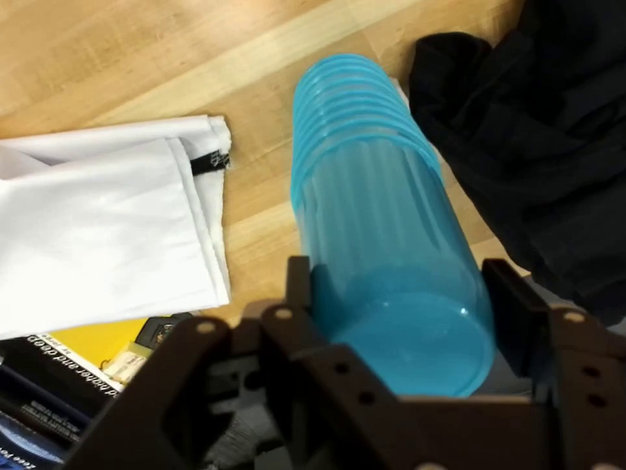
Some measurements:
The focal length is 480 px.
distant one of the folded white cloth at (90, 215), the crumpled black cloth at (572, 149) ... the folded white cloth
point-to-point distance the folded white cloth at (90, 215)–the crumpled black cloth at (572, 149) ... 326 millimeters
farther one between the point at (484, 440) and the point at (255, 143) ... the point at (255, 143)
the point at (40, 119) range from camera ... 341 millimeters
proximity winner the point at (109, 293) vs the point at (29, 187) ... the point at (29, 187)
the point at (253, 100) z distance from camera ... 348 millimeters
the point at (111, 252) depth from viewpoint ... 386 millimeters
